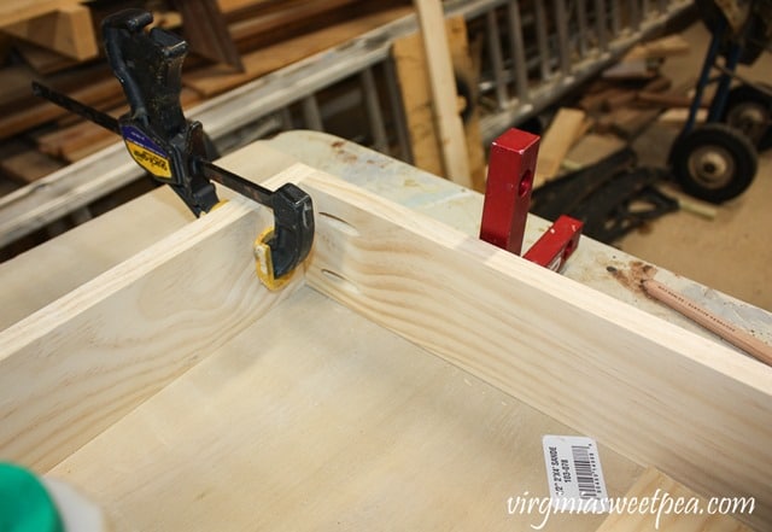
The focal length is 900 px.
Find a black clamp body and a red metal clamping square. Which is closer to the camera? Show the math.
Black clamp body: pixel (185, 138), depth ≈ 61.8 cm
Red metal clamping square: pixel (509, 188), depth ≈ 55.4 cm
Comparison: 55.4 < 61.8
Answer: red metal clamping square
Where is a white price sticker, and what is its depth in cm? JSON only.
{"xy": [574, 474], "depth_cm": 54.6}
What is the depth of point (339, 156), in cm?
79.1
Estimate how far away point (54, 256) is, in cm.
70.4
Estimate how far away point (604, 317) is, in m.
0.52
